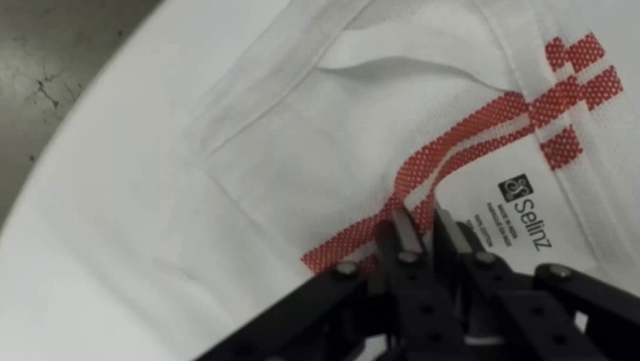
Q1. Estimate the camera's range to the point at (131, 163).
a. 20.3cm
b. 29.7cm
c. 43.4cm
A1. a. 20.3cm

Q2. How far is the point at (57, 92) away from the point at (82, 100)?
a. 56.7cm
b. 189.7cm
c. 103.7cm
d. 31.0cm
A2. c. 103.7cm

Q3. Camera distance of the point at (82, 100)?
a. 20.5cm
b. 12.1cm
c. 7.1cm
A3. a. 20.5cm

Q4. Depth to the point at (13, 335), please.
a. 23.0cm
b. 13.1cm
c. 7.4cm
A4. a. 23.0cm

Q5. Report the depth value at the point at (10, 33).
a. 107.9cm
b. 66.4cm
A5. a. 107.9cm

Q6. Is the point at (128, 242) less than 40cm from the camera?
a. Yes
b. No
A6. a. Yes

